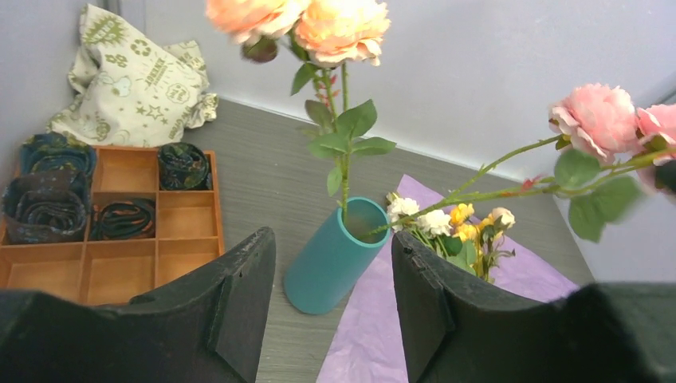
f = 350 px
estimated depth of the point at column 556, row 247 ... 88 centimeters
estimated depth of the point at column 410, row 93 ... 79 centimeters
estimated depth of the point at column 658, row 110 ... 24 centimeters
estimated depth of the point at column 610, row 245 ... 86 centimeters
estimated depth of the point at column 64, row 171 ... 46 centimeters
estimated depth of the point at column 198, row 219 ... 57 centimeters
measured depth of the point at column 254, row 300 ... 11 centimeters
